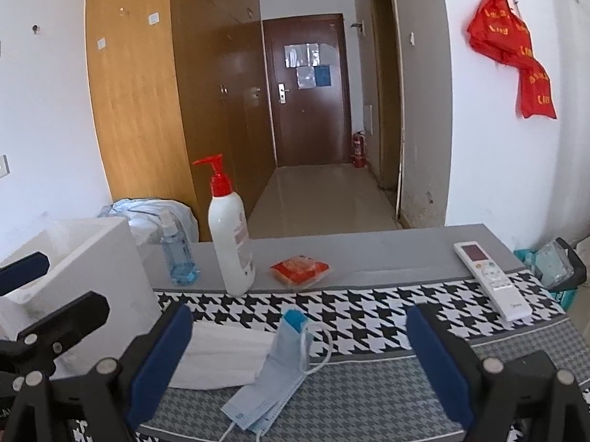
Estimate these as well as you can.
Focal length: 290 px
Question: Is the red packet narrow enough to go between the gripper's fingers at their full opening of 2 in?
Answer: no

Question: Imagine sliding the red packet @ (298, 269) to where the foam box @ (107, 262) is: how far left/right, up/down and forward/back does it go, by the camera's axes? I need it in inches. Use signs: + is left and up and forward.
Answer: (+8.1, +1.0, -6.3)

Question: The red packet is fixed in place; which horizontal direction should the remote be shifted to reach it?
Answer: left

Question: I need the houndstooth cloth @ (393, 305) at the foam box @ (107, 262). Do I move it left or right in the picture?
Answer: left

